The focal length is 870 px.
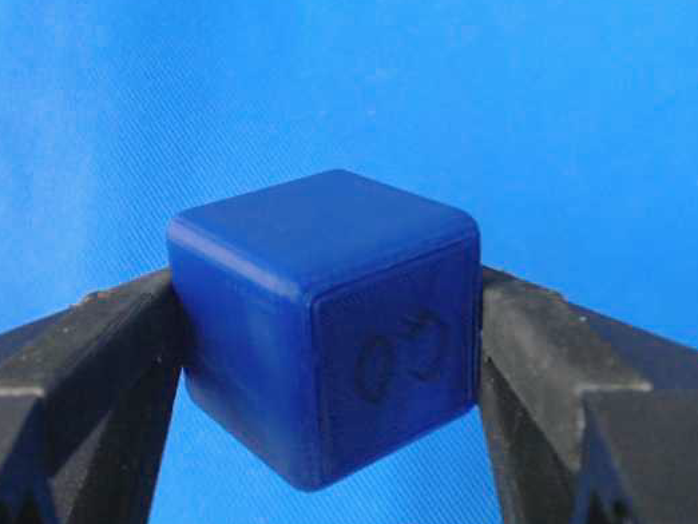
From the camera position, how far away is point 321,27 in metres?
0.260

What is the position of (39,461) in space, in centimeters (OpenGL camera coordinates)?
(-3.2, -2.1, -9.0)

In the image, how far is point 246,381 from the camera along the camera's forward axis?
0.436ft

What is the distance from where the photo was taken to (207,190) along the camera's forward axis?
244 millimetres

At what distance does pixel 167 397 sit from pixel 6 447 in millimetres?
59

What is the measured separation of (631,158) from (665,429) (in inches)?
7.10

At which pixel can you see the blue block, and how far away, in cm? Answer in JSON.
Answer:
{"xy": [325, 320], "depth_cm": 12.2}

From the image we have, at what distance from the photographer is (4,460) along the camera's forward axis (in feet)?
0.267

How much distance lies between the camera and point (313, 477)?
0.130m

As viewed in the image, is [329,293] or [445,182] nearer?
[329,293]

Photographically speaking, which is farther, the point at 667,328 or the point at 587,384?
the point at 667,328

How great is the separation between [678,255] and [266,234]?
0.150m

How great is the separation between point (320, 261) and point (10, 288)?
0.465ft

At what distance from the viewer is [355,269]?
0.124 metres

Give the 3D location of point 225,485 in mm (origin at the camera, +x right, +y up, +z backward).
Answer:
(-31, -57, -221)

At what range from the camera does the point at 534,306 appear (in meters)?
0.123

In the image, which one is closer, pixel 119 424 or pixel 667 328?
pixel 119 424

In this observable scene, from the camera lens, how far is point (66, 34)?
0.843ft
